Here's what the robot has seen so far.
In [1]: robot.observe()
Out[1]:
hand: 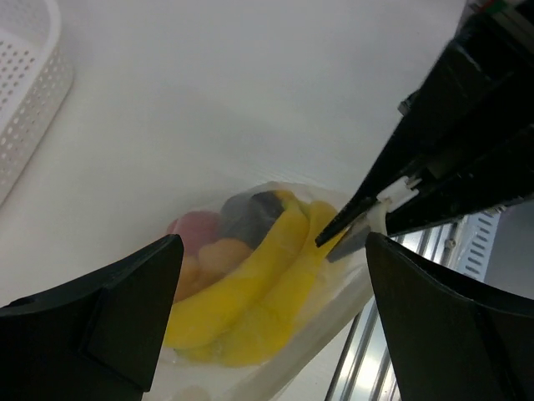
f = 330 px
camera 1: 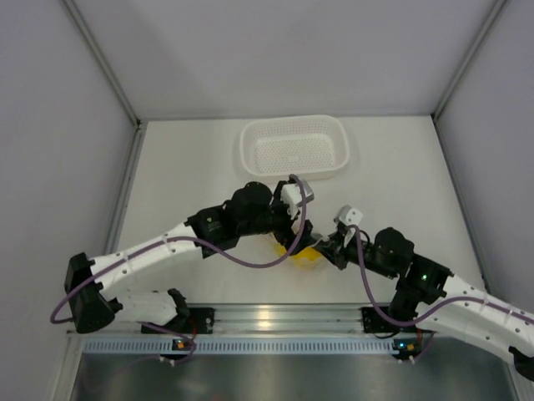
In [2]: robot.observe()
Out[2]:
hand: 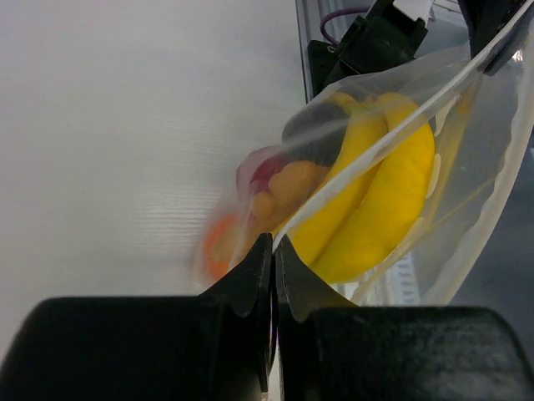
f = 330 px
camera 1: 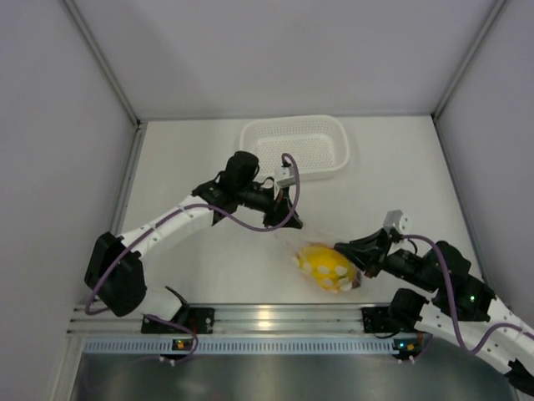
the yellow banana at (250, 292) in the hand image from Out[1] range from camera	21.9 cm
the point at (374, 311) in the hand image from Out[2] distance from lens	3.3 cm
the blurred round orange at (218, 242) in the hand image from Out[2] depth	34.2 cm
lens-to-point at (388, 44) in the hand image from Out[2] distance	35.1 cm
